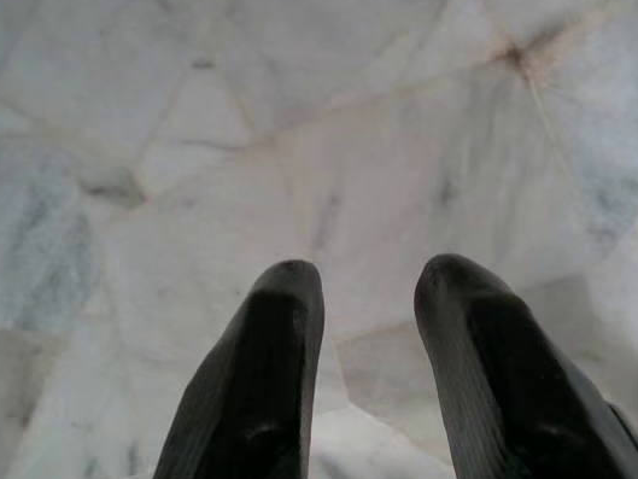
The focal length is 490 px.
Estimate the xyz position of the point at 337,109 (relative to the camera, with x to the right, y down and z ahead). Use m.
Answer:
(0.027, -0.189, 0.722)

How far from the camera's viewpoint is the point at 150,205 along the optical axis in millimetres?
795

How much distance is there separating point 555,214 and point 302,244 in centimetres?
34.5

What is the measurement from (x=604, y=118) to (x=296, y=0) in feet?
1.602

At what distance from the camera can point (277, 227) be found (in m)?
0.721

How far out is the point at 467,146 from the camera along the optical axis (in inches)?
26.53

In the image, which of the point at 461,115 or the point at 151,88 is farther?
the point at 151,88

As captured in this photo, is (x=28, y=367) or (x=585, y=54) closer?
(x=585, y=54)

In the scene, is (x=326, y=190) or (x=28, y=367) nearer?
(x=326, y=190)

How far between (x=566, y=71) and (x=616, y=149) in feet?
0.407

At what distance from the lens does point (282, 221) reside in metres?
0.720

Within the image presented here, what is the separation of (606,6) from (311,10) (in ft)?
1.368

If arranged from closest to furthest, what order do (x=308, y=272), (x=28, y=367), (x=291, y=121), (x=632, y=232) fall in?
(x=308, y=272)
(x=632, y=232)
(x=291, y=121)
(x=28, y=367)

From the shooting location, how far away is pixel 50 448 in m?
0.817

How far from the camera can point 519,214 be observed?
0.652 metres

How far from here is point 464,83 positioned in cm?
68.4

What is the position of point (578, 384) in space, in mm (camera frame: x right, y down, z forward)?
(34, 19, 64)

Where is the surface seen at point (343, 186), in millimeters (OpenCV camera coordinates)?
(35, -75, 705)

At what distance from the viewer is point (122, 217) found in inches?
31.77

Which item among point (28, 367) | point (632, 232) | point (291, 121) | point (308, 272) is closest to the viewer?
point (308, 272)

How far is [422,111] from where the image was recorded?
2.270 feet

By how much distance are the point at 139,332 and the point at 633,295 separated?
0.702 m

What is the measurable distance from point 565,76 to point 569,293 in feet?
0.958
